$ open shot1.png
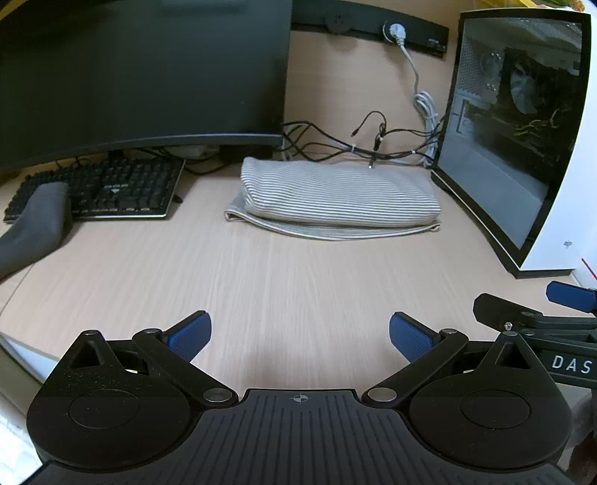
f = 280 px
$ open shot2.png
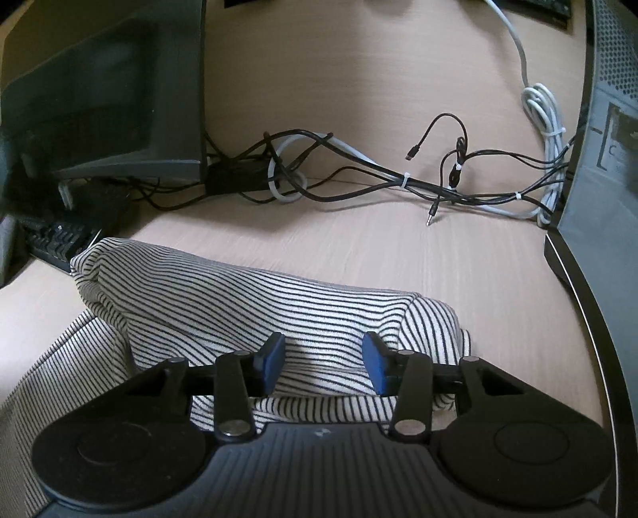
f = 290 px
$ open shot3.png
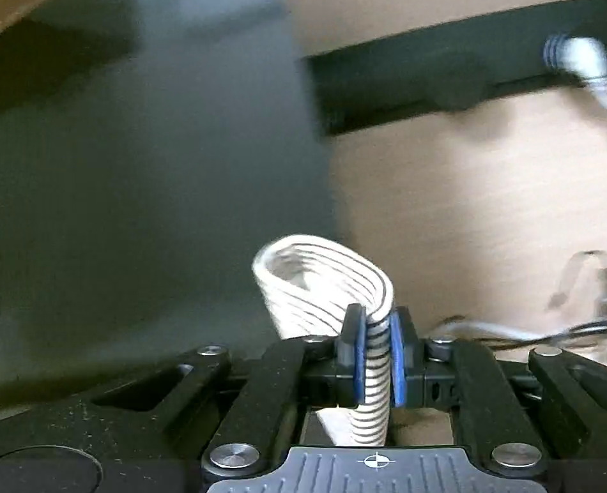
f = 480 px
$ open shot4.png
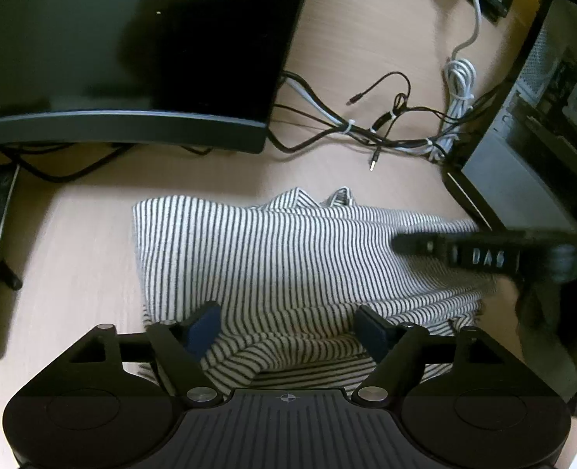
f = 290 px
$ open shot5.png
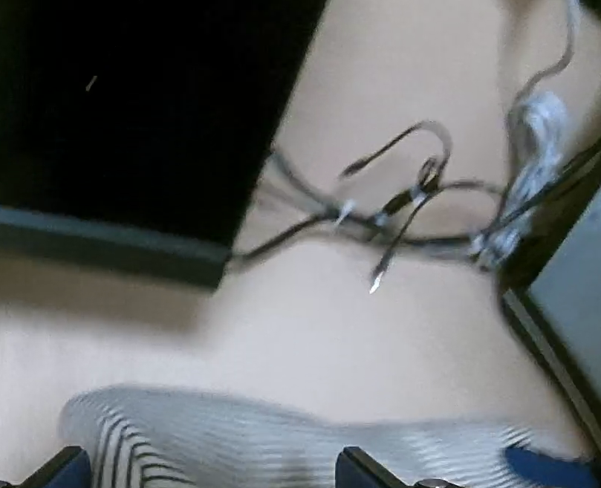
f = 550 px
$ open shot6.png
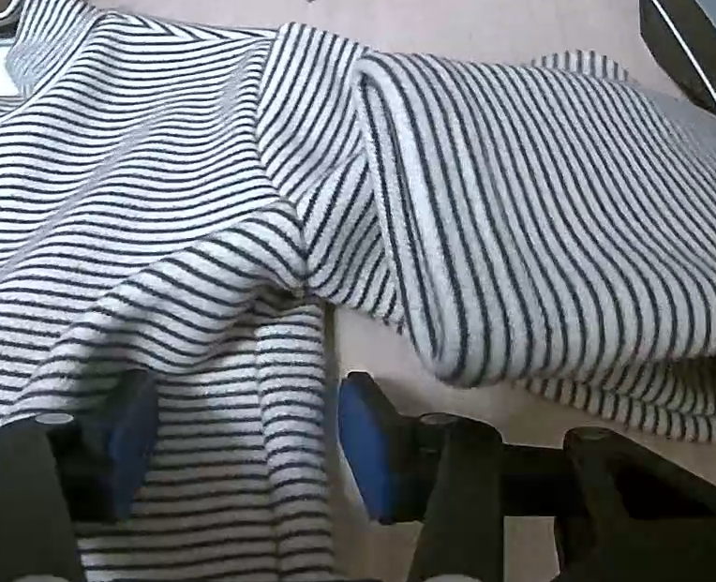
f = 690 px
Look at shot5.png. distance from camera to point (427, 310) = 0.457 m
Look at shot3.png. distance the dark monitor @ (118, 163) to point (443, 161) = 0.303 m
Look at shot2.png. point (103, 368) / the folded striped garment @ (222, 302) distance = 0.114 m
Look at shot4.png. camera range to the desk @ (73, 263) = 0.159 m
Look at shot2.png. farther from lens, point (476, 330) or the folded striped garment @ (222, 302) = Point (476, 330)
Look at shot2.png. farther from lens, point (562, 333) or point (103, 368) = Point (562, 333)
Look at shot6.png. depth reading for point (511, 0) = 0.307 m
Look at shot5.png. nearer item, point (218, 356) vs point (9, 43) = Point (9, 43)
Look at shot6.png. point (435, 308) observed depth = 0.121 m
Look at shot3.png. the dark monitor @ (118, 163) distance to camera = 0.314 m
